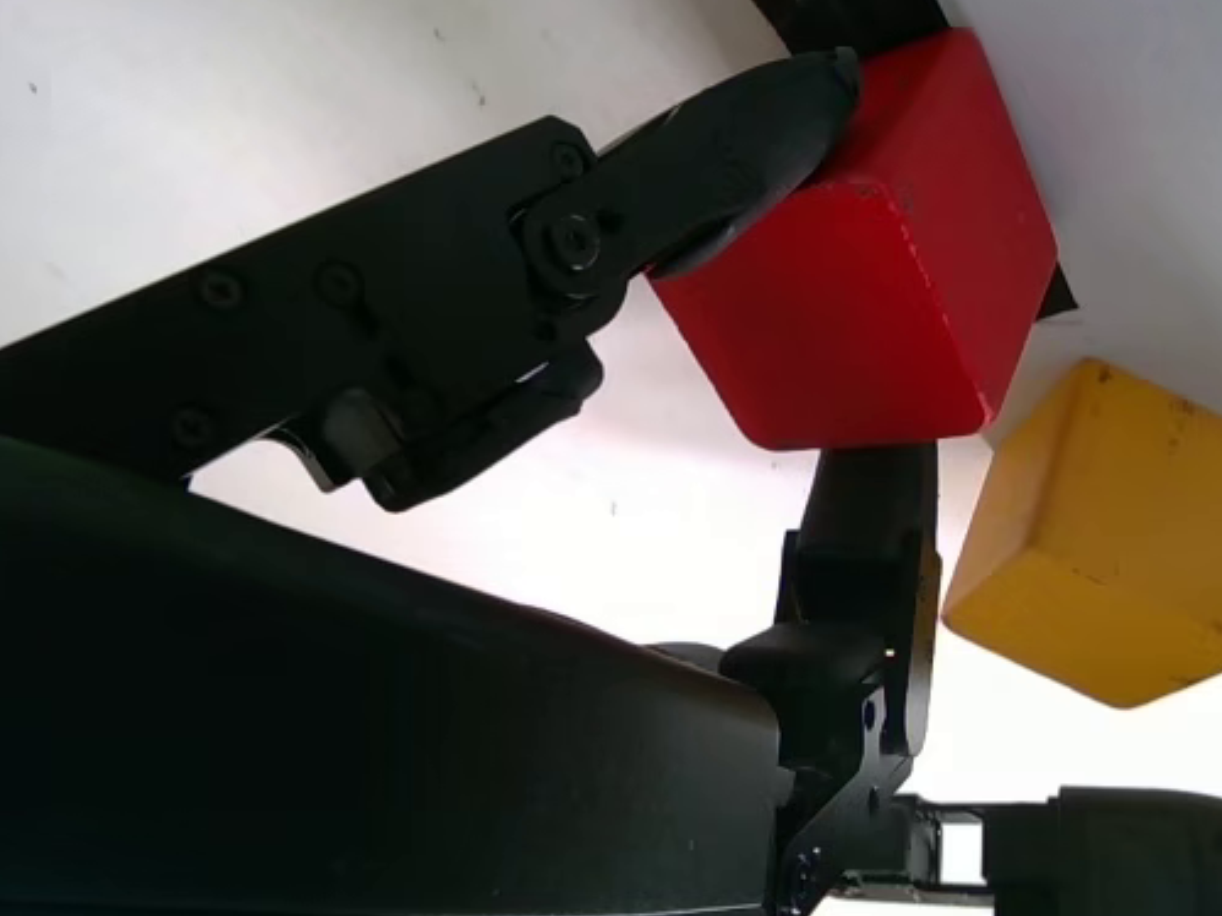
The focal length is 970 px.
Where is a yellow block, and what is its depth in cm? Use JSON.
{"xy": [1110, 569], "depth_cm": 17.7}
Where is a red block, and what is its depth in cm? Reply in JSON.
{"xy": [865, 317], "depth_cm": 13.8}
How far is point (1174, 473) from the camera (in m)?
0.188
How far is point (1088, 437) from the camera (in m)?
0.190
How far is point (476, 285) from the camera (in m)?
0.090
